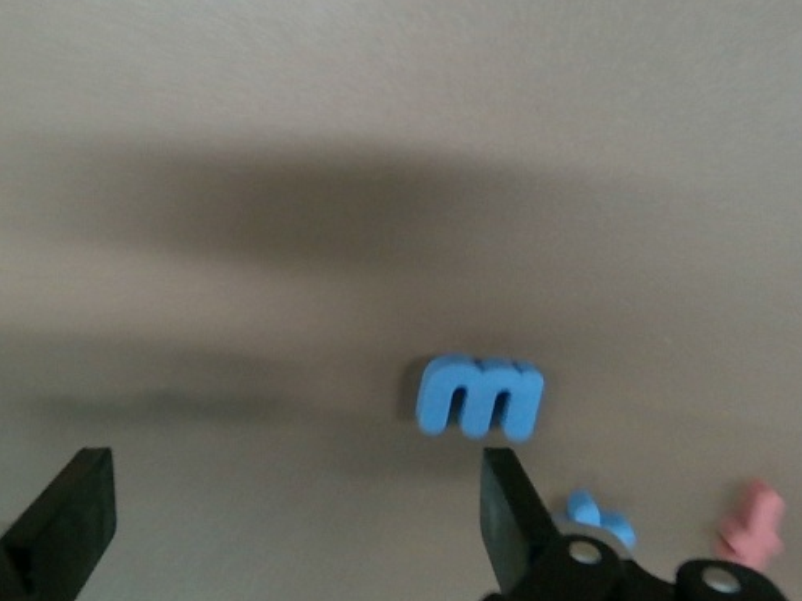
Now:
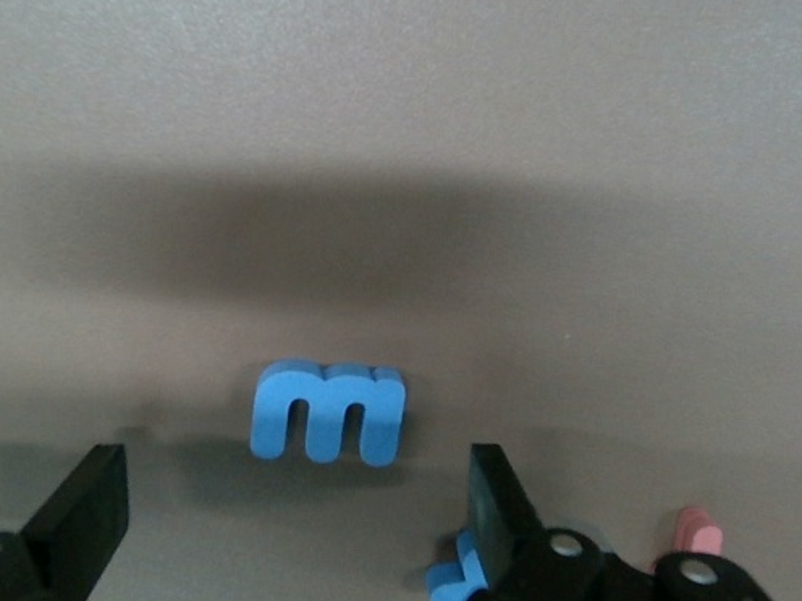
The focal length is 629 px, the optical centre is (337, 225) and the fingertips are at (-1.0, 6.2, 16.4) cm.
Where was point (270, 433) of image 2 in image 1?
[436, 414]
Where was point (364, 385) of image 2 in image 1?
[513, 376]
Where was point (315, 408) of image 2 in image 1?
[473, 394]
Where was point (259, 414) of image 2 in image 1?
[428, 399]
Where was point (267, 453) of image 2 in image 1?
[432, 430]
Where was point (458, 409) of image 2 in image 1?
[581, 395]
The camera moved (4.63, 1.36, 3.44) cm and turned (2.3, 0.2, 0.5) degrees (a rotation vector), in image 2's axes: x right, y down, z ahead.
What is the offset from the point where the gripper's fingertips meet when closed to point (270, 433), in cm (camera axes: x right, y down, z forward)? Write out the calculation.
Same point in image 1: (436, 414)
Lens distortion: small
Corrected for the turn = (436, 414) rotated by (-2.3, -0.2, -0.5) degrees = (437, 441)
Disparity in x = 437 - 270 = 167 px
Pixels from centre = 437 - 337 = 100 px
Depth = (focal length · move right - pixels from centre · move ahead) / disparity = (629 · 4.63 - 100 · 3.44) / 167 = (2912.27 - 344) / 167 = 2568.27 / 167 = 15.4 cm
Right of the camera = (x - centre x) · depth / focal length = (270 - 337) · 15.4 / 629 = -1.6 cm
Down from the camera = (y - centre y) · depth / focal length = (433 - 225) · 15.4 / 629 = 5.1 cm
From the fingertips = (right, down, depth) - fingertips = (-1.6, 5.1, 15.4) - (-1.0, 6.2, 16.4) = (-0.6, -1.1, -1.0) cm
Between the fingers? maybe
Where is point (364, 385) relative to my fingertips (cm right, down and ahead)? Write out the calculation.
Same point in image 1: (513, 376)
Lens distortion: small
Corrected for the turn = (513, 376) rotated by (-2.3, -0.2, -0.5) degrees = (514, 401)
Disparity in x = 514 - 364 = 150 px
Pixels from centre = 514 - 337 = 177 px
Depth = (focal length · move right - pixels from centre · move ahead) / disparity = (629 · 4.63 - 177 · 3.44) / 150 = (2912.27 - 608.88) / 150 = 2303.39 / 150 = 15.4 cm
Right of the camera = (x - centre x) · depth / focal length = (364 - 337) · 15.4 / 629 = 0.7 cm
Down from the camera = (y - centre y) · depth / focal length = (385 - 225) · 15.4 / 629 = 3.9 cm
From the fingertips = (right, down, depth) - fingertips = (0.7, 3.9, 15.4) - (-1.0, 6.2, 16.4) = (1.7, -2.3, -1.0) cm
Between the fingers? no
